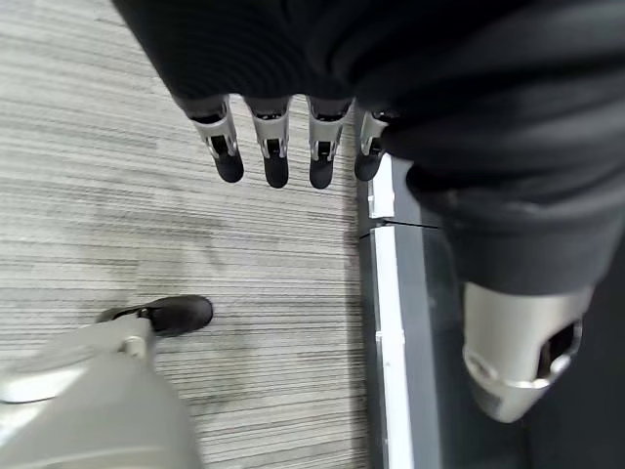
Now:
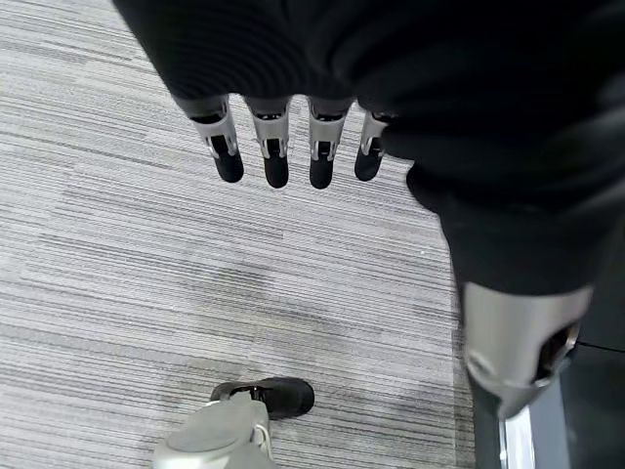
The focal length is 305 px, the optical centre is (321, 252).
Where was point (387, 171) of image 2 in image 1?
hidden
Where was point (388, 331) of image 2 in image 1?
[284, 239]
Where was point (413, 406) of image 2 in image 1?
[310, 302]
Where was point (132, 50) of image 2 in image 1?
out of view
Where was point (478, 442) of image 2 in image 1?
[365, 322]
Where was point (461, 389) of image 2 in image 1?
[350, 281]
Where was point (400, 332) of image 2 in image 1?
[296, 239]
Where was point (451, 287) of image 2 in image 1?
[346, 193]
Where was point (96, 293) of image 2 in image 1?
out of view
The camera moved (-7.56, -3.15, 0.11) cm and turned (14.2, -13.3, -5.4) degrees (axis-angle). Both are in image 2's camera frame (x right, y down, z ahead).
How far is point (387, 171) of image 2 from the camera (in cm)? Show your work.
Match in image 1: hidden, so can't triangulate
Depth by eye: about 81.3 cm
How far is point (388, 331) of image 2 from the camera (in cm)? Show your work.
Match in image 1: (284, 239)
Lens distortion: small
Without the rotation = (284, 239) rotated by (-14.2, 13.3, 5.4) degrees = (353, 316)
Disparity in x = 353 - 388 = -35 px
Pixels from centre = 353 - 321 = 32 px
Depth = (focal length * move right - pixels from centre * move ahead) / disparity = (305 * (-7.56) - 32 * 0.11) / (-35) = (-2305.8 - 3.52) / (-35) = -2309.32 / (-35) = 66.0 cm
